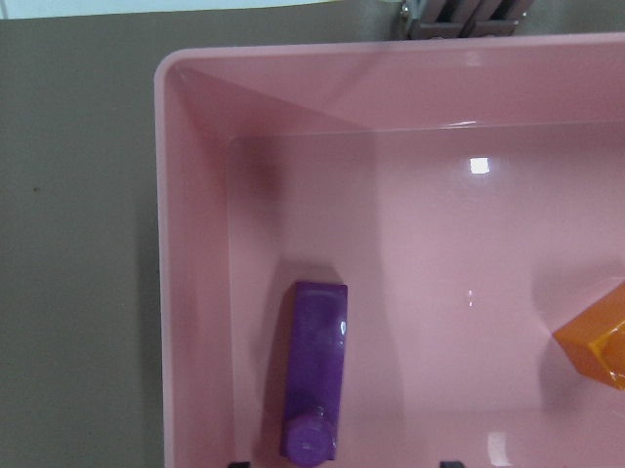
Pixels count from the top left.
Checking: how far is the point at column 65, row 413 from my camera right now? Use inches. The depth is 11.4 in.
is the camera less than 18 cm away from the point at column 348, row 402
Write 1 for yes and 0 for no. 0
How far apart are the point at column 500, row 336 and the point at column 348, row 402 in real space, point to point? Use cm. About 10.4 cm, straight-line.
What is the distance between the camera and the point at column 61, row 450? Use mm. Somewhere near 288 mm.
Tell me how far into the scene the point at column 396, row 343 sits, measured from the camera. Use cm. It's 28.7 cm away.
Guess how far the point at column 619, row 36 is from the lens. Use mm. About 195 mm.
